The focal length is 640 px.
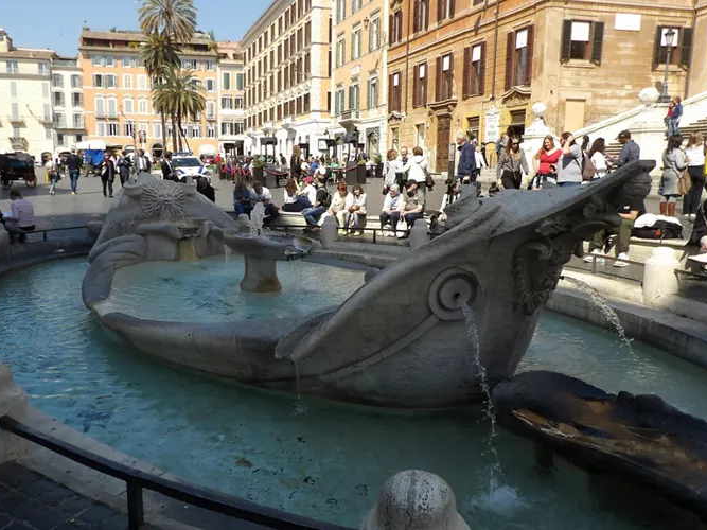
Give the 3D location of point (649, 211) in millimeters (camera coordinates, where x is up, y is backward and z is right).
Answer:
(1121, -13662, 6183)

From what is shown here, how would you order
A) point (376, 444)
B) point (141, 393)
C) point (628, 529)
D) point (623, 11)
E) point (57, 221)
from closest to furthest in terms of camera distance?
point (628, 529) < point (376, 444) < point (141, 393) < point (57, 221) < point (623, 11)

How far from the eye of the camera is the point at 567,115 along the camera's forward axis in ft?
90.7

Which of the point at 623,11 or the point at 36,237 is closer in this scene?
the point at 36,237

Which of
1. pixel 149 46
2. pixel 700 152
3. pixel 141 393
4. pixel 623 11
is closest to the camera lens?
pixel 141 393

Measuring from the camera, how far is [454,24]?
3328 centimetres

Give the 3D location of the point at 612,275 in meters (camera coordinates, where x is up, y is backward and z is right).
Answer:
(-0.13, -8.14, 3.23)

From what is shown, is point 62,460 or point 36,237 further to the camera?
point 36,237

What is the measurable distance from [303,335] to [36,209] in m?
18.5

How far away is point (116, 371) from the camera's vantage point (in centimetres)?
567

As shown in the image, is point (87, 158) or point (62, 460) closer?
point (62, 460)

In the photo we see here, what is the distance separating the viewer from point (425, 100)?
119 ft

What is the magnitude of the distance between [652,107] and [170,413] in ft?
57.5

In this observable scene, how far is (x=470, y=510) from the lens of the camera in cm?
365

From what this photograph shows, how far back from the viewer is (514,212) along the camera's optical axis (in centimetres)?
394

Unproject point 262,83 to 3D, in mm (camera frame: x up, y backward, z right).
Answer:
(20555, -71504, -10319)

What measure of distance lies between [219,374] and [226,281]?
3.63 metres

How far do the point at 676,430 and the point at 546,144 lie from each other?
9.22 m

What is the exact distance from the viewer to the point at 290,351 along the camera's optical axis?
481cm

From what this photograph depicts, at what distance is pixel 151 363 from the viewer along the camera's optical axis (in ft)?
19.1

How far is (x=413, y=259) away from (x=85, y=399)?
295cm

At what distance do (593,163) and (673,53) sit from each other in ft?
66.6

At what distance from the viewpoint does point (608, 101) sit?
91.8ft
